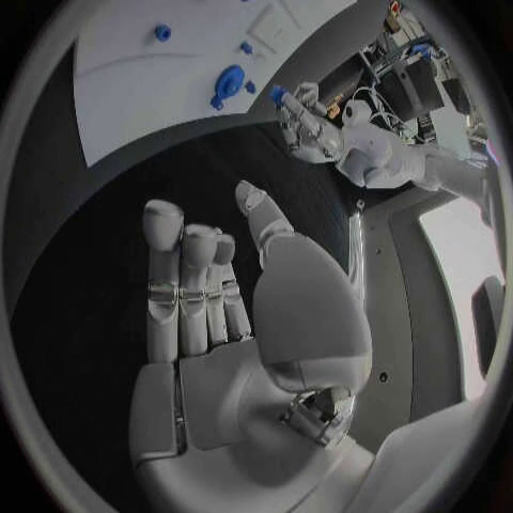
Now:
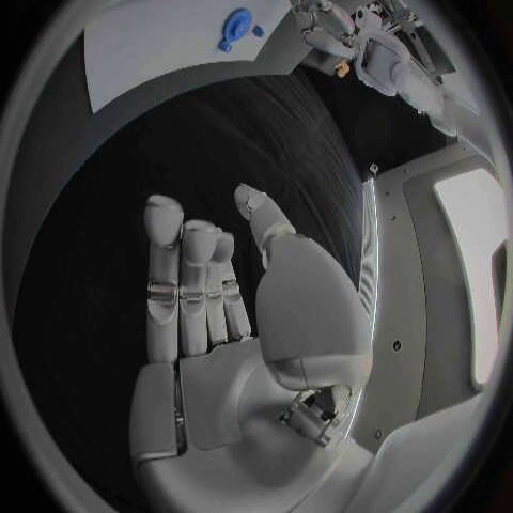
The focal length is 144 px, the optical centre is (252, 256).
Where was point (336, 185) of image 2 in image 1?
[323, 222]
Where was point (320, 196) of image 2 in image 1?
[307, 234]
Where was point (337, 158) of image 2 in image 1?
[325, 196]
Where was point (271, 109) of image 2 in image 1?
[264, 149]
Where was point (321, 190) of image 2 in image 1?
[308, 229]
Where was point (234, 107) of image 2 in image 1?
[228, 145]
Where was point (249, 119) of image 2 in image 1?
[242, 158]
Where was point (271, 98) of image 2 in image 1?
[264, 138]
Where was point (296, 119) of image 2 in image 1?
[287, 158]
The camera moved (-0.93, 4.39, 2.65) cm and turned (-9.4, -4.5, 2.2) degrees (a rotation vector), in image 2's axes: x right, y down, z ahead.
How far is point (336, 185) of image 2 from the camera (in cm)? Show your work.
Same point in image 1: (323, 222)
Lens distortion: too large to triangulate
Estimated depth ~ 142.8 cm
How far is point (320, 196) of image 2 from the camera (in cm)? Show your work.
Same point in image 1: (307, 234)
Lens distortion: too large to triangulate
Estimated depth ~ 118.2 cm
